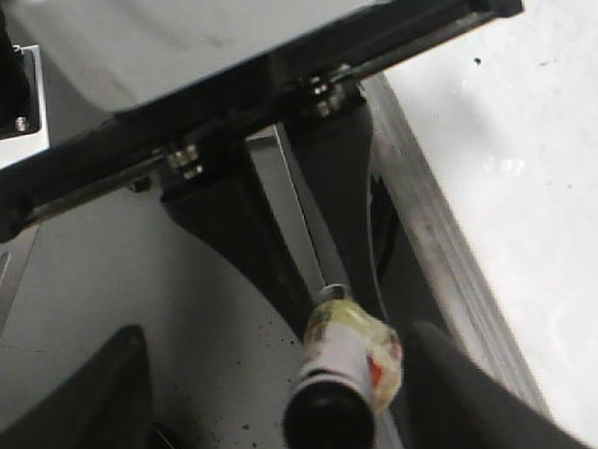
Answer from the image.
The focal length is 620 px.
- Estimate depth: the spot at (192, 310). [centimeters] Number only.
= 98.7
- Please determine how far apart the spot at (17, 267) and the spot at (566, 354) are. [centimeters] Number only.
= 34.2
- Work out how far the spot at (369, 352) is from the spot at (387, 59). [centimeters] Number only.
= 8.6
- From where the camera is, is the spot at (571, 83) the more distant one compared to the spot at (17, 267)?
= No.
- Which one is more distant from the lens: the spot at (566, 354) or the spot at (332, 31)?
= spot at (566, 354)
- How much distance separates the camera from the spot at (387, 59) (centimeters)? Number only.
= 17.5
